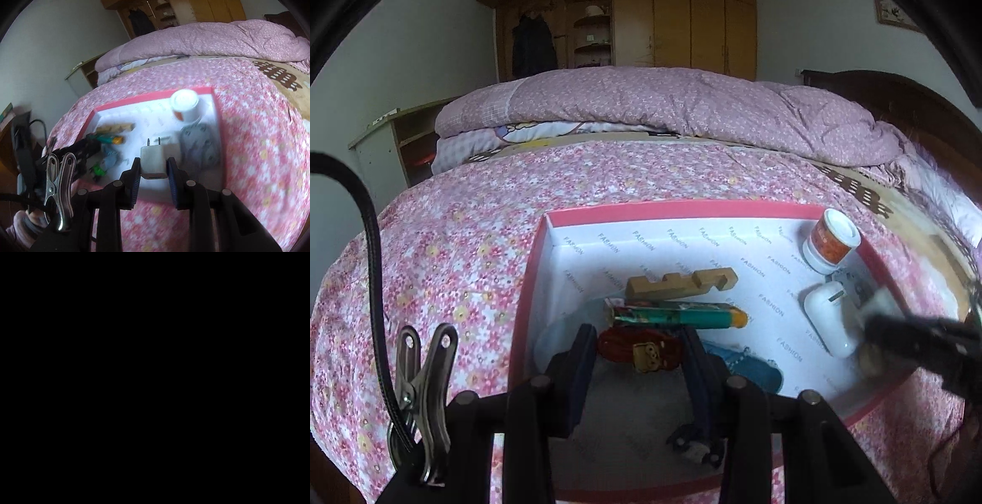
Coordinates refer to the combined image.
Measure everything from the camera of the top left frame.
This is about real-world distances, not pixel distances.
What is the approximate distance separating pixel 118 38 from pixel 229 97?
3184mm

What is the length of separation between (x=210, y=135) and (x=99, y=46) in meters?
2.543

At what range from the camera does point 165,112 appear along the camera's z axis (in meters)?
0.217

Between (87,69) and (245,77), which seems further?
(87,69)

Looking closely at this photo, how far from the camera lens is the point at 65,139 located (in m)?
0.300

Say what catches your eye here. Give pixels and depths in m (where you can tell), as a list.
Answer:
- sleeve [19, 226]
- orange label [178, 116]: 0.161 m
- white plug charger [152, 157]: 0.111 m
- pink-rimmed box [147, 96]: 0.225 m

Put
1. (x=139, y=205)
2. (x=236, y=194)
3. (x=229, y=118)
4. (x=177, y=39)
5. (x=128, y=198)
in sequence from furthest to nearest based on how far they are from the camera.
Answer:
(x=177, y=39) → (x=229, y=118) → (x=139, y=205) → (x=236, y=194) → (x=128, y=198)

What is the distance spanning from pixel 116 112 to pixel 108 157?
126mm

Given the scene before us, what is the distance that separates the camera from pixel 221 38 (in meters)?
0.404

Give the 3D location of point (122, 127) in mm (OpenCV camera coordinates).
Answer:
(-67, -6, 235)

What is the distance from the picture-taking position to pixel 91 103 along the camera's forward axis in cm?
40.2

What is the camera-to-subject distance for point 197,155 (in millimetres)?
143

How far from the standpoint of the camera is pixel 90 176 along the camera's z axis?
19.2 cm

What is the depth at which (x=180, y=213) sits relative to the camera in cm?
11.4

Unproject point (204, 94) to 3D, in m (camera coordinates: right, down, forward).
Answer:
(0.084, -0.061, 0.185)

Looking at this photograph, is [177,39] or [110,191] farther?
[177,39]

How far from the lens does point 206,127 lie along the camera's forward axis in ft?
0.532

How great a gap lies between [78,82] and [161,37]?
1256 millimetres
